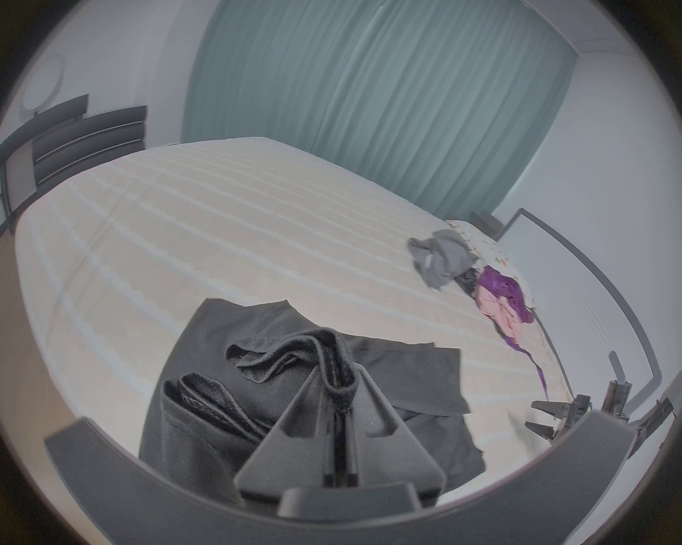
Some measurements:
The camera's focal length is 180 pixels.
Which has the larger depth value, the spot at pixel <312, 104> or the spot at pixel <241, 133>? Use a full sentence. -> Depth comparison of the spot at pixel <312, 104> and the spot at pixel <241, 133>: the farther is the spot at pixel <241, 133>.
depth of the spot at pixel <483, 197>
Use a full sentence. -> The camera is separated from the spot at pixel <483, 197> by 131.5 cm.
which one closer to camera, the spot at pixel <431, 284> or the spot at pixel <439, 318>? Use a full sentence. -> Of the spot at pixel <431, 284> and the spot at pixel <439, 318>, the shallower in depth is the spot at pixel <439, 318>.
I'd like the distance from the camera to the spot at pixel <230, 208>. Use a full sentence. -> In camera coordinates, the spot at pixel <230, 208> has a depth of 35.1 cm.
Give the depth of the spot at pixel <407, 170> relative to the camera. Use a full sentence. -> The distance from the camera to the spot at pixel <407, 170> is 133.0 cm.
